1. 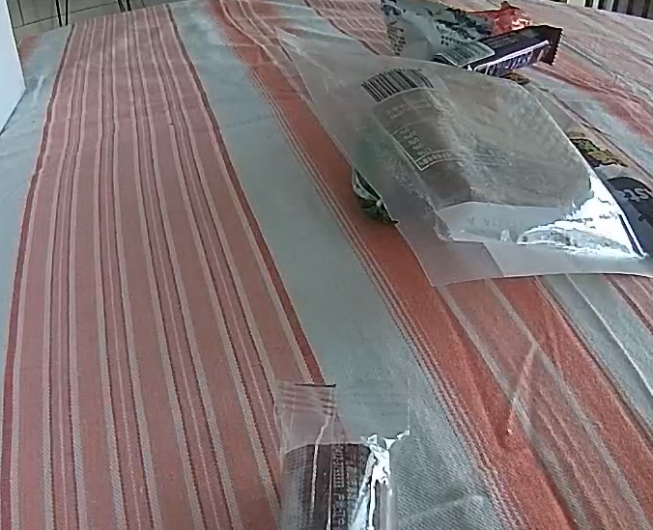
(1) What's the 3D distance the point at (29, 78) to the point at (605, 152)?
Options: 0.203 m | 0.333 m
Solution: 0.333 m
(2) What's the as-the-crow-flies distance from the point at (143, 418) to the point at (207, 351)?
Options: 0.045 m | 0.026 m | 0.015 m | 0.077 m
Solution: 0.026 m
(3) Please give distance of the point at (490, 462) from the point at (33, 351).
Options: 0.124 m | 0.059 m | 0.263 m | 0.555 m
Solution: 0.124 m
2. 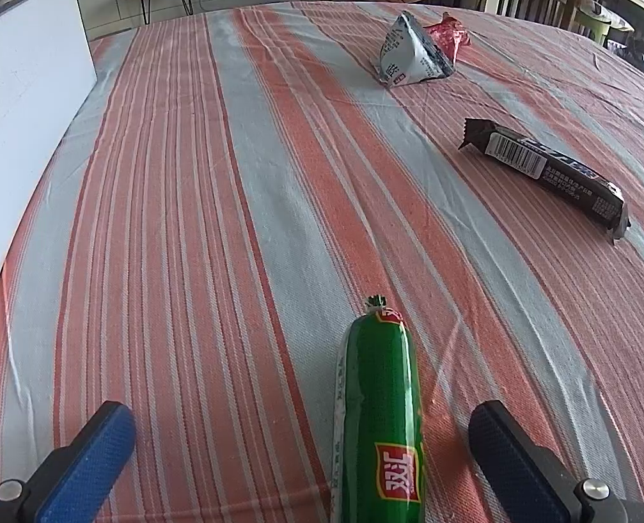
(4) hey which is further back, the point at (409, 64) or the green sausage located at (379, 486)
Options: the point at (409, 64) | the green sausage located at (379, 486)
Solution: the point at (409, 64)
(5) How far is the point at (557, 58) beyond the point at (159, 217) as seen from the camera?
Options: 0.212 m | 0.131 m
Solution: 0.212 m
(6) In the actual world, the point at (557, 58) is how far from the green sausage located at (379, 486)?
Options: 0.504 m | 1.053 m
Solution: 0.504 m
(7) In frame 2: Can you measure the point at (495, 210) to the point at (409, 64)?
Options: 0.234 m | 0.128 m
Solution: 0.128 m
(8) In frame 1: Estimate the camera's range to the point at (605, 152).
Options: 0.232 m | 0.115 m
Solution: 0.232 m
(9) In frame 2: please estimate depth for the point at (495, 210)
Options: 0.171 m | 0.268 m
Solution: 0.171 m
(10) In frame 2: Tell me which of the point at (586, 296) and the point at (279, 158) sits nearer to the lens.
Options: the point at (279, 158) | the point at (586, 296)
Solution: the point at (586, 296)
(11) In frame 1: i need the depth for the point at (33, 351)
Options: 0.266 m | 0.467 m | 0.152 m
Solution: 0.152 m
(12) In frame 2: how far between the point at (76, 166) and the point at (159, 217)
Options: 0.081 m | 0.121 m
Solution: 0.081 m
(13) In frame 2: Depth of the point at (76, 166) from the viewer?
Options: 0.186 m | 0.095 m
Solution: 0.186 m
